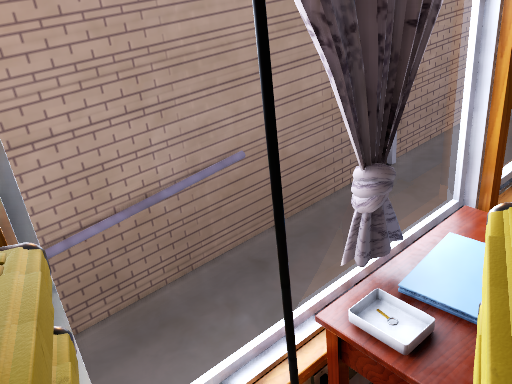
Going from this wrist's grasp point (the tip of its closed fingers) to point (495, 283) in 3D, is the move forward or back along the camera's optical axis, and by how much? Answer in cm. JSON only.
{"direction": "back", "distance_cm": 4.5}

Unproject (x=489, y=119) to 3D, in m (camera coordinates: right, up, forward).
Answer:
(0.920, 0.286, 1.894)

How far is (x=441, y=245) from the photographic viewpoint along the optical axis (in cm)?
139.4

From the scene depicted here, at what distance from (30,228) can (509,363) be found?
0.940 metres

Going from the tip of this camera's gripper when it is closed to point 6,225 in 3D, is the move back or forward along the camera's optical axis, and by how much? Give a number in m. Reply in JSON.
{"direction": "forward", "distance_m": 0.669}

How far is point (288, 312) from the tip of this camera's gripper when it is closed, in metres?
0.785

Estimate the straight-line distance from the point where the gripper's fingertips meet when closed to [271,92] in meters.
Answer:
0.593

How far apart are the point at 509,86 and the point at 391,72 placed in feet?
3.059

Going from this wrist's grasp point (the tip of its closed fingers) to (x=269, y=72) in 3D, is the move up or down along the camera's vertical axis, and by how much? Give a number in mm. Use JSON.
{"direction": "up", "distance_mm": 201}

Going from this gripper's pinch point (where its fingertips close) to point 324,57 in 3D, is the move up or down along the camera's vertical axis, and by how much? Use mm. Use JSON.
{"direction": "up", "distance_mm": 302}

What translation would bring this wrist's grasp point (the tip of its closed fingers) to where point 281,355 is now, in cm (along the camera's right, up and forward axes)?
(7.4, -46.7, 131.0)

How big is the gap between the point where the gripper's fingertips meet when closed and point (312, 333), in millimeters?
1454

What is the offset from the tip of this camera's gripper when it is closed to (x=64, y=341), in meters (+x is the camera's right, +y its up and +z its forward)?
(-0.060, -0.017, 0.000)

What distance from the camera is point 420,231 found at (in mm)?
1918

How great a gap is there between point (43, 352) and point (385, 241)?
1235mm

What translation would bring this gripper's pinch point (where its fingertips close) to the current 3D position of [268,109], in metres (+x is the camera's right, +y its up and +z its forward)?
(0.016, 0.152, 0.576)

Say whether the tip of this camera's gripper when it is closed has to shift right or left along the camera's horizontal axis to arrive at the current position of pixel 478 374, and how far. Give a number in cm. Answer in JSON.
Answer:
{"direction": "right", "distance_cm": 5.1}

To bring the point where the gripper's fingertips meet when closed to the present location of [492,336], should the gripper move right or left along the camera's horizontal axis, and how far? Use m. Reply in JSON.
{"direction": "right", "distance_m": 0.039}

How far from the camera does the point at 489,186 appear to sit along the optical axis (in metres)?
2.000

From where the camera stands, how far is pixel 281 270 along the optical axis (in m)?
0.858
